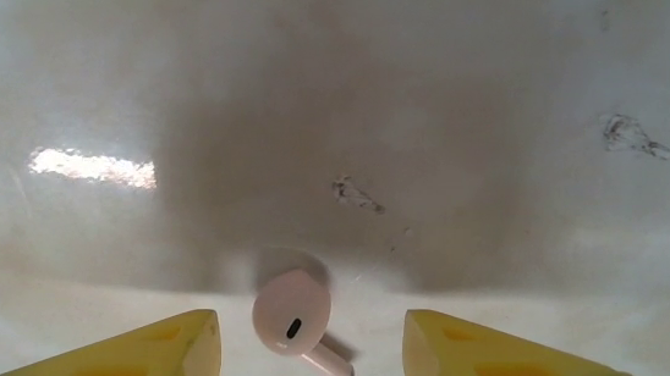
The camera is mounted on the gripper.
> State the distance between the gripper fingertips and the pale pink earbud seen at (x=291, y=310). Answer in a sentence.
The distance from the fingertips to the pale pink earbud seen at (x=291, y=310) is 0.006 metres.
